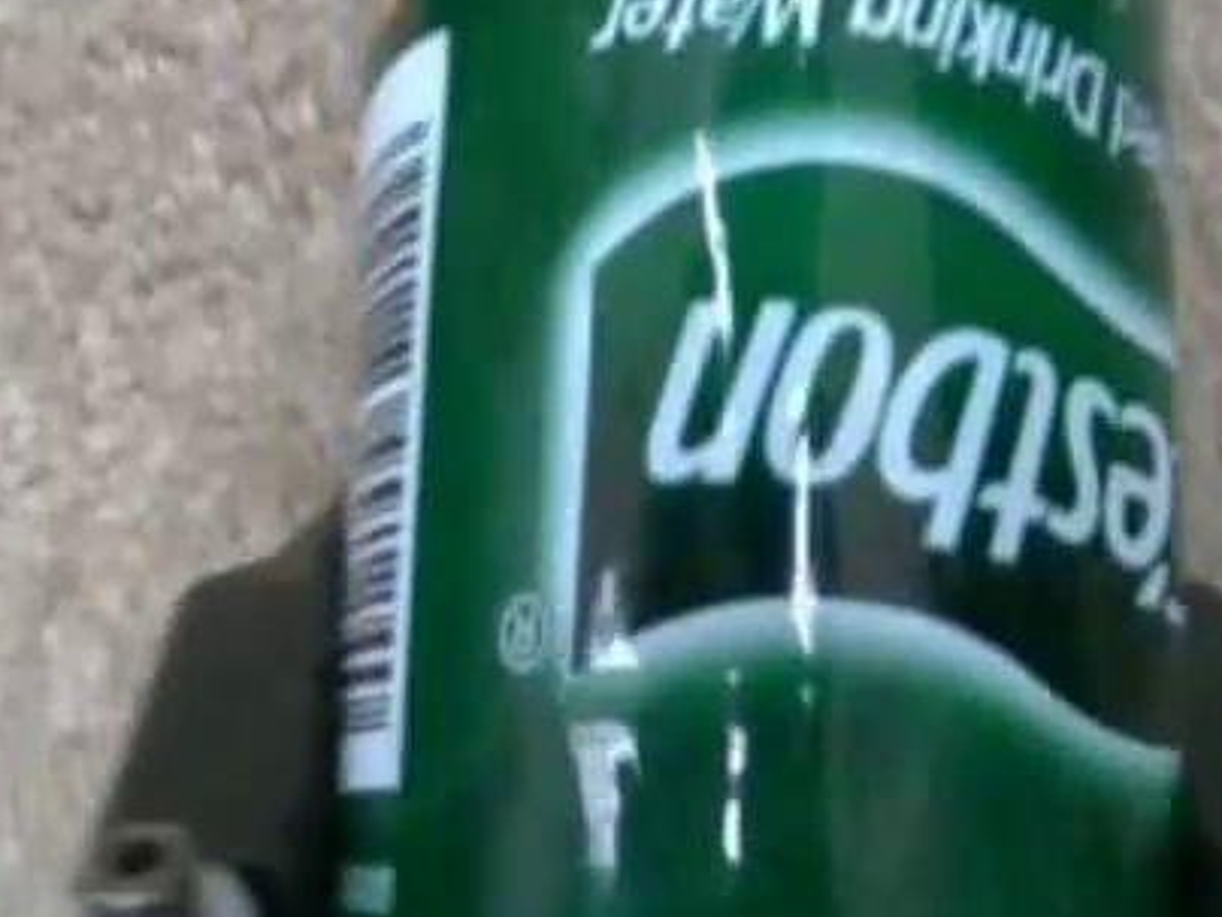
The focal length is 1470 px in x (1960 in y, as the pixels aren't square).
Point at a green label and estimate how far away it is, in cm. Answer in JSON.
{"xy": [757, 621], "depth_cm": 8.6}
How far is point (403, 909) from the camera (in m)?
0.093
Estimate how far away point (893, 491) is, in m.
0.086
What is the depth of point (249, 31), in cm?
16.5
